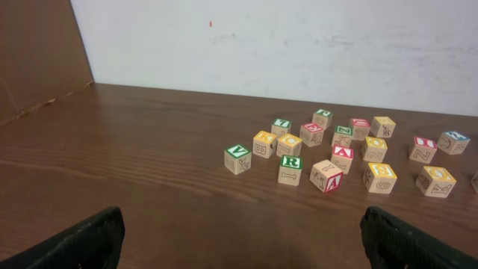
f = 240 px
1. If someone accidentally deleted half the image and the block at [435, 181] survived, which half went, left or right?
left
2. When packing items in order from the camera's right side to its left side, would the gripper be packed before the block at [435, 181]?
no
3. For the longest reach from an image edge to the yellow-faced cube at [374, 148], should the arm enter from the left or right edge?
left
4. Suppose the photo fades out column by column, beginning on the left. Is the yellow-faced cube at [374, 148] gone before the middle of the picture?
no
